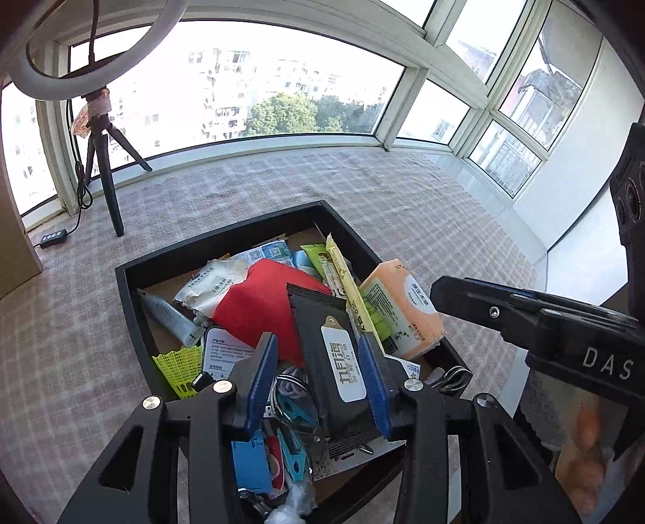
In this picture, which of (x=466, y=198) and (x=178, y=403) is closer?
(x=178, y=403)

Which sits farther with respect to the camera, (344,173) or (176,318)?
(344,173)

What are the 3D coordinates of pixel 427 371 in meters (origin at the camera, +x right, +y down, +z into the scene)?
(0.151, 0.137, 0.300)

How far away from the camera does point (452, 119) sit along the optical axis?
2.949 feet

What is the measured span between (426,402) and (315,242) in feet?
1.087

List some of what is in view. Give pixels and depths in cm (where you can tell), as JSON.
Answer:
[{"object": "black wipes pack", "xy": [327, 347], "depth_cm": 18.2}, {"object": "orange tissue pack", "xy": [403, 306], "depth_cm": 25.3}, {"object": "red pouch", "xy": [258, 306], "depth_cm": 20.0}, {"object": "black box", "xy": [225, 246], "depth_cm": 30.4}, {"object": "power strip", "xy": [52, 238]}]

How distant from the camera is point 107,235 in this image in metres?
0.278

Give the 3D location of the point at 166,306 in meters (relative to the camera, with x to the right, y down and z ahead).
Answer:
(-0.166, 0.037, 0.232)

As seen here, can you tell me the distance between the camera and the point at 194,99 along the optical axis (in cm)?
34.2

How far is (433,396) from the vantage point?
6.7 cm

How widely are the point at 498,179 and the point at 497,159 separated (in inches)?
4.65

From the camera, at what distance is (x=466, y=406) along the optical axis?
2.47 inches

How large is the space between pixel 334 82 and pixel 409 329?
59.0 centimetres

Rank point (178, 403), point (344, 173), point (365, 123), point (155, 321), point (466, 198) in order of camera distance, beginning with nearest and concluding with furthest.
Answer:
1. point (178, 403)
2. point (155, 321)
3. point (344, 173)
4. point (365, 123)
5. point (466, 198)

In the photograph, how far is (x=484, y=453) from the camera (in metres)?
0.041

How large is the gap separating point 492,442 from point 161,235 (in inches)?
15.77

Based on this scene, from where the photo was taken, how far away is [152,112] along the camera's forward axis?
306mm

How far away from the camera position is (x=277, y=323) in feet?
0.643
